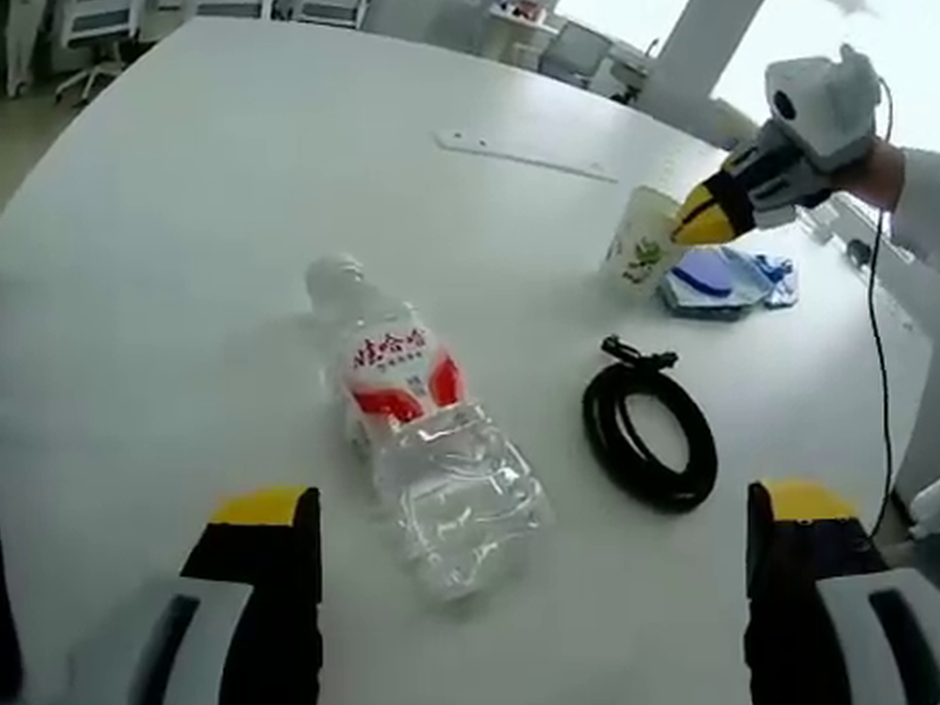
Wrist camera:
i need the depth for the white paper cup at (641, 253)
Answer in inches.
Roughly 13.7 inches
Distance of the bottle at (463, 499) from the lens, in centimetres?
Roughly 15.1 centimetres
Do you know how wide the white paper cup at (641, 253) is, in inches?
Roughly 2.3 inches
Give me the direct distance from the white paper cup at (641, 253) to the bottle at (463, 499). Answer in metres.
Roughly 0.254 metres
